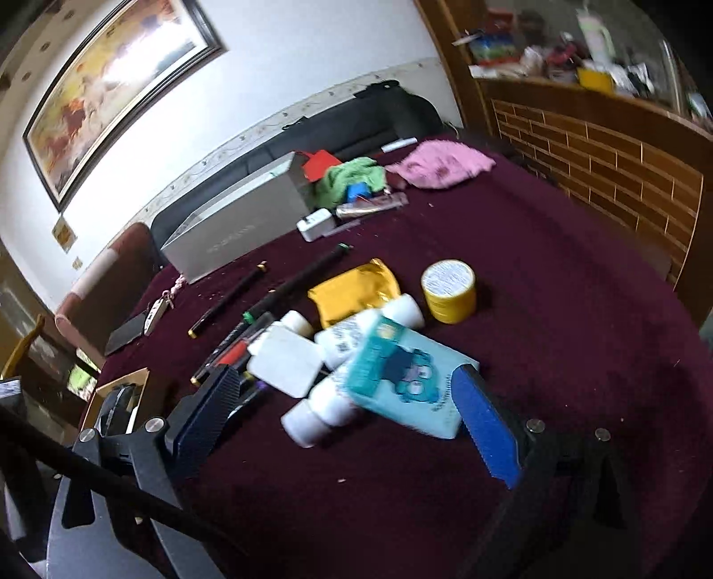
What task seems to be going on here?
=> The gripper seems to be picking up or sorting small items from a cluttered surface.
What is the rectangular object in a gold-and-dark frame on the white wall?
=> A framed picture
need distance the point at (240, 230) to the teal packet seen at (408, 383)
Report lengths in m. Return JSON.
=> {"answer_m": 0.380}
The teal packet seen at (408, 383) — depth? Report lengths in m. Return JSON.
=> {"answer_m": 0.144}
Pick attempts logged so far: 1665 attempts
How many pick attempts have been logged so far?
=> 1665 attempts
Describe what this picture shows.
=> A gripper reaches over a dark maroon cloth-covered surface scattered with white bottles, pens, packets, cloths and boxes, with a sofa and a framed picture behind.
